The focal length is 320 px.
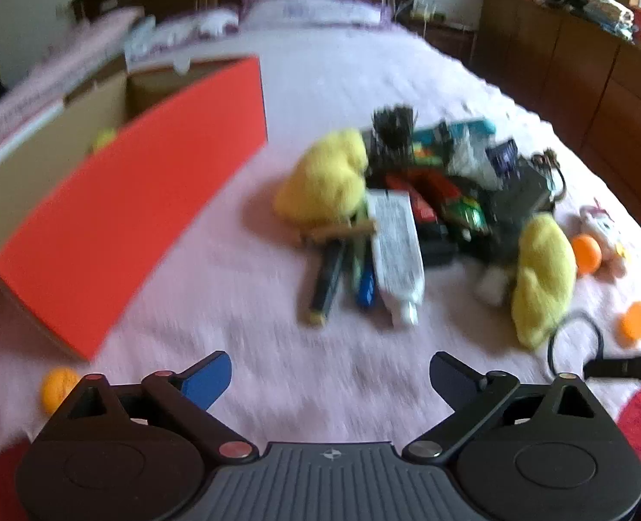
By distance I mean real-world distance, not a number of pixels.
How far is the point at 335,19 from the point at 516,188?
1.40 metres

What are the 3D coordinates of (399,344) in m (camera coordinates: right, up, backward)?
(0.055, -0.058, -0.216)

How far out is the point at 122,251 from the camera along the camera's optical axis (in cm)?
21.7

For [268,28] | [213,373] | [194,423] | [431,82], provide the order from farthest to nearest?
[268,28], [431,82], [213,373], [194,423]

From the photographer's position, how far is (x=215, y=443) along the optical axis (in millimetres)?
59

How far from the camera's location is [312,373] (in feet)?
0.67

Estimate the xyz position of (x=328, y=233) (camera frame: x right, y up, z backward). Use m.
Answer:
(0.006, 0.022, -0.257)

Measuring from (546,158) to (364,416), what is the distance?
320 mm

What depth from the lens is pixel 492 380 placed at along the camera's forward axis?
84 mm

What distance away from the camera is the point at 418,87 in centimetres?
58.3

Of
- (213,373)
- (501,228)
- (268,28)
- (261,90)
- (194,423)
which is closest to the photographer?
(194,423)

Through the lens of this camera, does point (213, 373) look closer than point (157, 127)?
Yes

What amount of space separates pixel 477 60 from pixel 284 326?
6.716 ft

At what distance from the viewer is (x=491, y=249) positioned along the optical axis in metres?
0.25

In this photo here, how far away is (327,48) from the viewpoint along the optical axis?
0.82 metres

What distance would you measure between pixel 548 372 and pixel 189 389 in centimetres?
24.7

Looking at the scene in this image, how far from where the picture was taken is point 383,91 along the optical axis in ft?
1.83

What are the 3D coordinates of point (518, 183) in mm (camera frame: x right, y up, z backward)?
(187, 76, -260)

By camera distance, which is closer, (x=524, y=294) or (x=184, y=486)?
(x=184, y=486)

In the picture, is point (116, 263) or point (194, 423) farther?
point (116, 263)

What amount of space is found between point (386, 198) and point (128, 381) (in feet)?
0.82

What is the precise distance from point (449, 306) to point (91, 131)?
1.616ft

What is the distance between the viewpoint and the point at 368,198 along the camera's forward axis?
0.869ft
